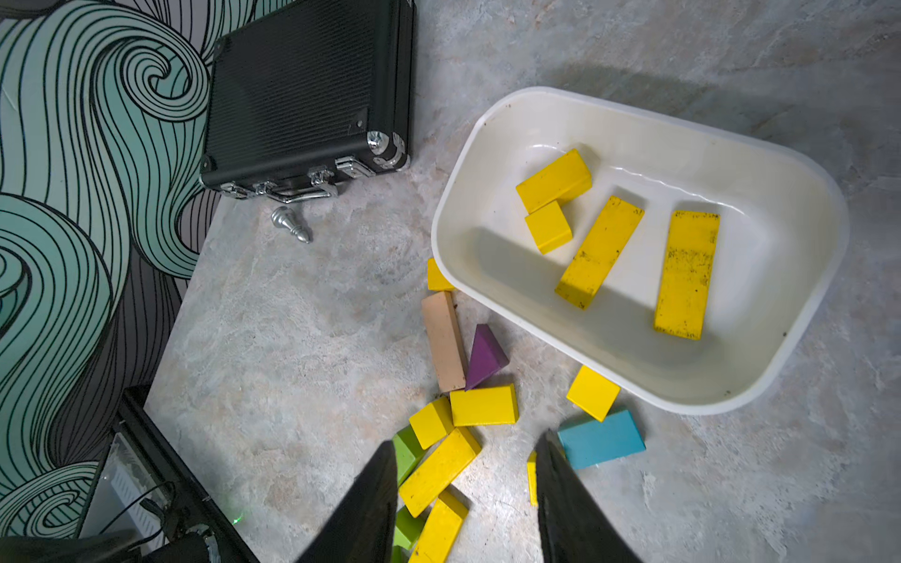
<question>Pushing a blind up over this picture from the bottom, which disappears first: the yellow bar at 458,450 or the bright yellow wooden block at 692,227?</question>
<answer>the yellow bar</answer>
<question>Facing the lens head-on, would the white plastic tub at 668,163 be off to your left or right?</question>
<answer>left</answer>
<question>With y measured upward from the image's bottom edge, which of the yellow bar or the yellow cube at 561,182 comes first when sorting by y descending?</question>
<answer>the yellow cube</answer>
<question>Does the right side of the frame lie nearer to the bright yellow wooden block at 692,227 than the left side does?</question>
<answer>yes</answer>
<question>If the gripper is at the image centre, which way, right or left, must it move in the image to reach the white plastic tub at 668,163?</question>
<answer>right</answer>
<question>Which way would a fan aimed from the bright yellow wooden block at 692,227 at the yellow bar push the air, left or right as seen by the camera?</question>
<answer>left</answer>
